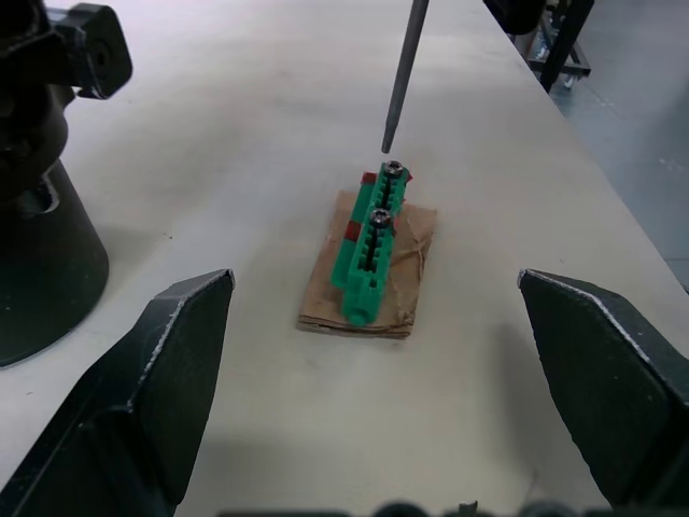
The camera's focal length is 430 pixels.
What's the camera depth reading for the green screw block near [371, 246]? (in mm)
106 millimeters
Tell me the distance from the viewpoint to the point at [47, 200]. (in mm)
79 millimeters
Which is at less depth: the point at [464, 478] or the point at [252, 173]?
the point at [464, 478]
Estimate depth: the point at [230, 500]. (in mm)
74 millimeters
